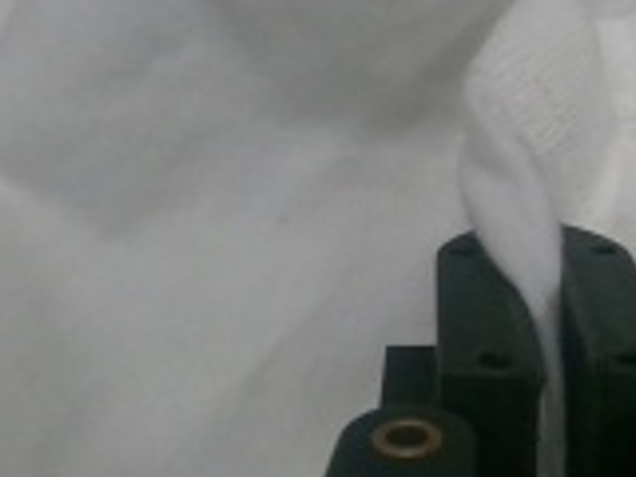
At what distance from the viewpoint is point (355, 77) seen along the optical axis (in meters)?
0.128

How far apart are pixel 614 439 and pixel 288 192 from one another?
6.2cm

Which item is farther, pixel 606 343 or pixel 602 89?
pixel 602 89

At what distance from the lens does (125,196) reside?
116mm

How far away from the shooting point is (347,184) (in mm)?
120

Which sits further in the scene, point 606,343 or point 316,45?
point 316,45

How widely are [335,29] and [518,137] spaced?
0.039 metres

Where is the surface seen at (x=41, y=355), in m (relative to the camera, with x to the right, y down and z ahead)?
(-0.031, 0.013, 0.104)

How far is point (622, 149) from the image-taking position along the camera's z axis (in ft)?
0.375

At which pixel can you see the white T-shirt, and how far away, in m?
(530,149), 0.104 m

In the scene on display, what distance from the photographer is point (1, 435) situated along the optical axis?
0.100 meters

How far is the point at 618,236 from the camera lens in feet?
0.355

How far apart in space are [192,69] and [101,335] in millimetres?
41

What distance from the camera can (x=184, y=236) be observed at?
0.116 metres

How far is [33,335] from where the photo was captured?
0.104 m

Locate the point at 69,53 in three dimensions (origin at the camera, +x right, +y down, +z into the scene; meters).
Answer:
(-0.032, -0.025, 0.121)

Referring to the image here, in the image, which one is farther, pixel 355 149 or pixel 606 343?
pixel 355 149
